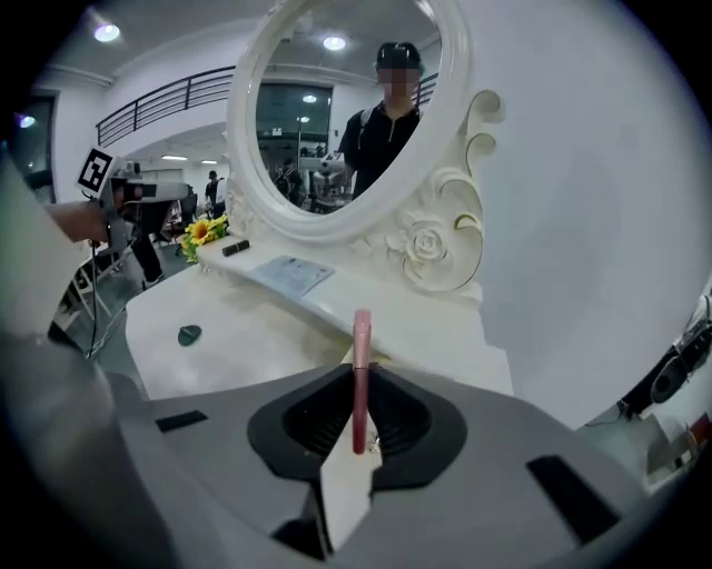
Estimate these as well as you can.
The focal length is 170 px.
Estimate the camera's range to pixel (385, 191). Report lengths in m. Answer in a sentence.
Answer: From the viewpoint of this photo, pixel (385, 191) is 0.229 meters away.
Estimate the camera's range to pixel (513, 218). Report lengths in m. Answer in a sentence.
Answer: From the viewpoint of this photo, pixel (513, 218) is 0.172 meters away.
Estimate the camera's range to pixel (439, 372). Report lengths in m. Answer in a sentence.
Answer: From the viewpoint of this photo, pixel (439, 372) is 0.168 meters away.
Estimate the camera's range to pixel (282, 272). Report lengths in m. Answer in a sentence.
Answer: From the viewpoint of this photo, pixel (282, 272) is 0.305 meters away.
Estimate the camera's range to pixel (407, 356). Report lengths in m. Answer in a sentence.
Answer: From the viewpoint of this photo, pixel (407, 356) is 0.186 meters away.
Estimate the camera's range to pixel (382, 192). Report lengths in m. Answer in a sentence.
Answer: From the viewpoint of this photo, pixel (382, 192) is 0.231 meters away.
